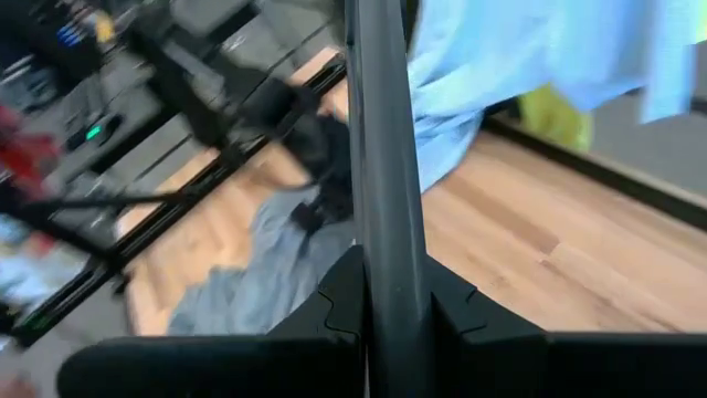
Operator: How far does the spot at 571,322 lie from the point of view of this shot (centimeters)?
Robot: I'd estimate 40.9 centimeters.
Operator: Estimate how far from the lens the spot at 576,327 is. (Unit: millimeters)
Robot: The camera is 403 millimeters from the spot at 576,327.
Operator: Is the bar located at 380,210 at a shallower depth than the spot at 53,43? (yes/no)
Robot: yes
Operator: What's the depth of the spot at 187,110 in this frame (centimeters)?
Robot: Approximately 71.9 centimeters.
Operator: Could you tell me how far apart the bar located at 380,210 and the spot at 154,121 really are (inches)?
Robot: 44.3 inches
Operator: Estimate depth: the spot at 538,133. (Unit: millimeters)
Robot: 562 millimeters or so.
